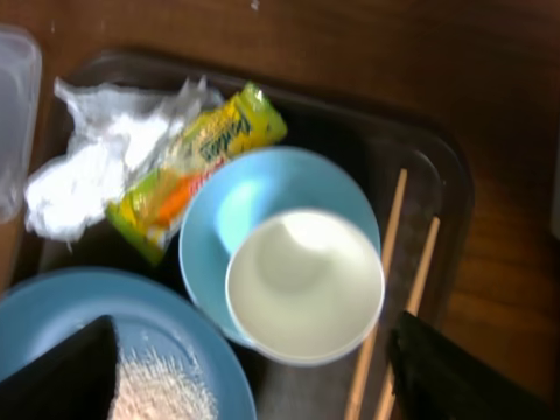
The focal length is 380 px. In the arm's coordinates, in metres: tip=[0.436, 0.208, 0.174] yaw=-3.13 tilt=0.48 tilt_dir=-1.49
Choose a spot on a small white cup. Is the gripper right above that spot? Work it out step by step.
Small white cup: at (280, 305)
Spot straight below the gripper: (255, 283)
Gap right in the picture ≈ 0.013 m
Gap up in the picture ≈ -0.012 m
Picture right, in the arm's axes = (cos(yaw), sin(yaw)) = (cos(-3.13), sin(-3.13)) = (-1.000, -0.012)
Picture up, in the arm's axes = (-sin(yaw), cos(yaw)) = (0.012, -1.000)
Move = gap right × picture right + gap up × picture up = 0.013 × (-1.000, -0.012) + (-0.012) × (0.012, -1.000) = (-0.013, 0.012) m
New position = tip + move = (0.436, 0.208) + (-0.013, 0.012) = (0.423, 0.220) m
Distance to move = √((-0.013)² + 0.012²) = 0.018 m
Lined up (within 0.02 m)? 0.018 < 0.02, so yes
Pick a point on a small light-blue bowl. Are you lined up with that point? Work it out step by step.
Small light-blue bowl: at (280, 180)
Spot straight below the gripper: (255, 283)
Gap right in the picture ≈ 0.015 m
Gap up in the picture ≈ 0.059 m
Picture right, in the arm's axes = (cos(yaw), sin(yaw)) = (cos(-3.13), sin(-3.13)) = (-1.000, -0.012)
Picture up, in the arm's axes = (-sin(yaw), cos(yaw)) = (0.012, -1.000)
Move = gap right × picture right + gap up × picture up = 0.015 × (-1.000, -0.012) + 0.059 × (0.012, -1.000) = (-0.014, -0.059) m
New position = tip + move = (0.436, 0.208) + (-0.014, -0.059) = (0.422, 0.149) m
Distance to move = √((-0.014)² + (-0.059)²) = 0.061 m
Lined up (within 0.02 m)? 0.061 ≥ 0.02, so no
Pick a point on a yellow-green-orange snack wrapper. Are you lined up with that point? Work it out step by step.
Yellow-green-orange snack wrapper: at (242, 127)
Spot straight below the gripper: (255, 283)
Gap right in the picture ≈ -0.011 m
Gap up in the picture ≈ 0.099 m
Picture right, in the arm's axes = (cos(yaw), sin(yaw)) = (cos(-3.13), sin(-3.13)) = (-1.000, -0.012)
Picture up, in the arm's axes = (-sin(yaw), cos(yaw)) = (0.012, -1.000)
Move = gap right × picture right + gap up × picture up = -0.011 × (-1.000, -0.012) + 0.099 × (0.012, -1.000) = (0.012, -0.099) m
New position = tip + move = (0.436, 0.208) + (0.012, -0.099) = (0.448, 0.109) m
Distance to move = √(0.012² + (-0.099)²) = 0.100 m
Lined up (within 0.02 m)? 0.100 ≥ 0.02, so no
